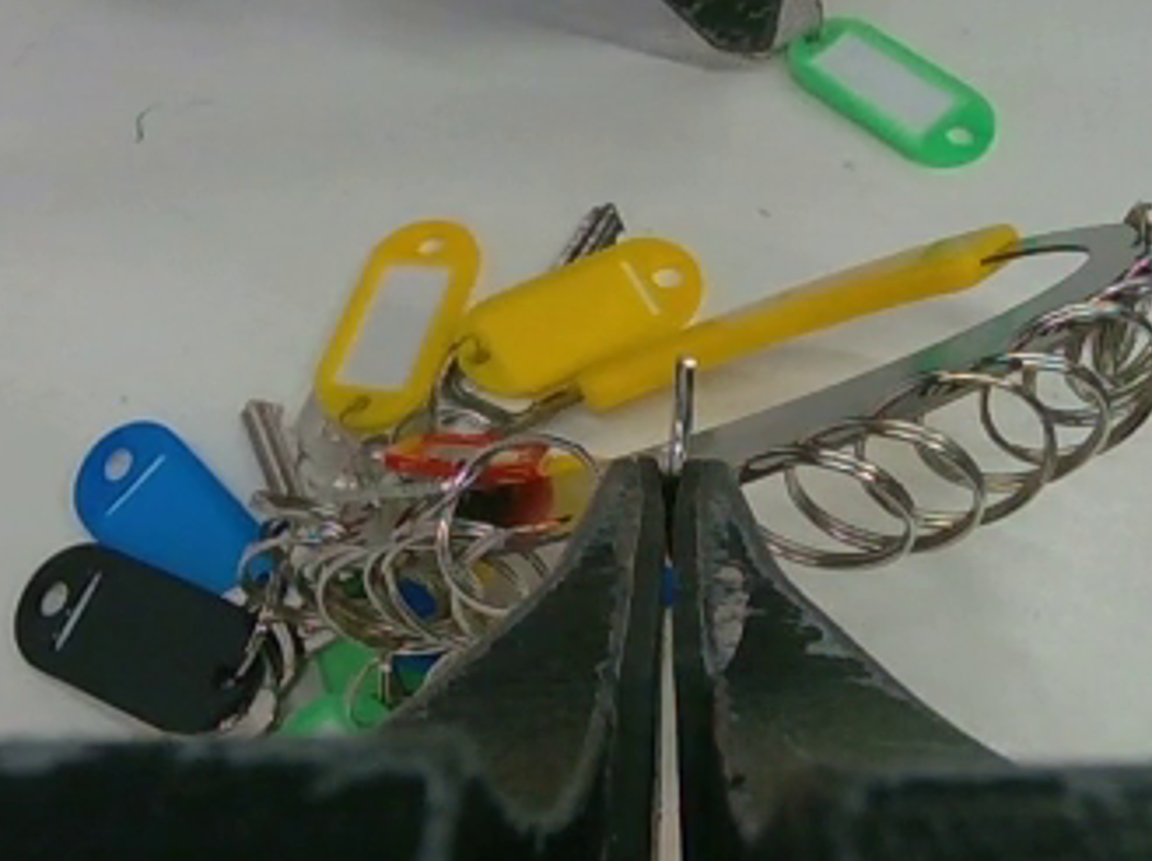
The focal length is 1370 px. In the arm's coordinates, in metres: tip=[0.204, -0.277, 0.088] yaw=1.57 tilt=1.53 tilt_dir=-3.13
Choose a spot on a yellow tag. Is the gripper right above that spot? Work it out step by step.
Yellow tag: pixel (947, 264)
Going straight down, the gripper lands at: (723, 737)
Offset right in the picture ≈ 0.040 m
Offset up in the picture ≈ 0.068 m
Picture right, in the arm's axes = (cos(yaw), sin(yaw)) = (cos(1.57), sin(1.57)) = (0.001, 1.000)
Picture up, in the arm's axes = (-sin(yaw), cos(yaw)) = (-1.000, 0.001)
Move = offset right * picture right + offset up * picture up = 0.040 * (0.001, 1.000) + 0.068 * (-1.000, 0.001) = (-0.068, 0.040) m
New position = tip + move = (0.204, -0.277) + (-0.068, 0.040) = (0.136, -0.237) m
Distance to move = sqrt((-0.068)^2 + 0.040^2) = 0.079 m
Lined up (within 0.02 m)? 0.079 >= 0.02, so no
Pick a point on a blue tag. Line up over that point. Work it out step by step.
Blue tag: pixel (155, 505)
Going straight down, the gripper lands at: (723, 737)
Offset right in the picture ≈ -0.096 m
Offset up in the picture ≈ 0.039 m
Picture right, in the arm's axes = (cos(yaw), sin(yaw)) = (cos(1.57), sin(1.57)) = (0.001, 1.000)
Picture up, in the arm's axes = (-sin(yaw), cos(yaw)) = (-1.000, 0.001)
Move = offset right * picture right + offset up * picture up = -0.096 * (0.001, 1.000) + 0.039 * (-1.000, 0.001) = (-0.039, -0.096) m
New position = tip + move = (0.204, -0.277) + (-0.039, -0.096) = (0.165, -0.373) m
Distance to move = sqrt((-0.039)^2 + (-0.096)^2) = 0.104 m
Lined up before moving (within 0.02 m)? 0.104 >= 0.02, so no
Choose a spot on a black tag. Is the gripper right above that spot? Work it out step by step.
Black tag: pixel (138, 638)
Going straight down, the gripper lands at: (723, 737)
Offset right in the picture ≈ -0.093 m
Offset up in the picture ≈ 0.015 m
Picture right, in the arm's axes = (cos(yaw), sin(yaw)) = (cos(1.57), sin(1.57)) = (0.001, 1.000)
Picture up, in the arm's axes = (-sin(yaw), cos(yaw)) = (-1.000, 0.001)
Move = offset right * picture right + offset up * picture up = -0.093 * (0.001, 1.000) + 0.015 * (-1.000, 0.001) = (-0.015, -0.093) m
New position = tip + move = (0.204, -0.277) + (-0.015, -0.093) = (0.189, -0.370) m
Distance to move = sqrt((-0.015)^2 + (-0.093)^2) = 0.094 m
Lined up (within 0.02 m)? 0.094 >= 0.02, so no
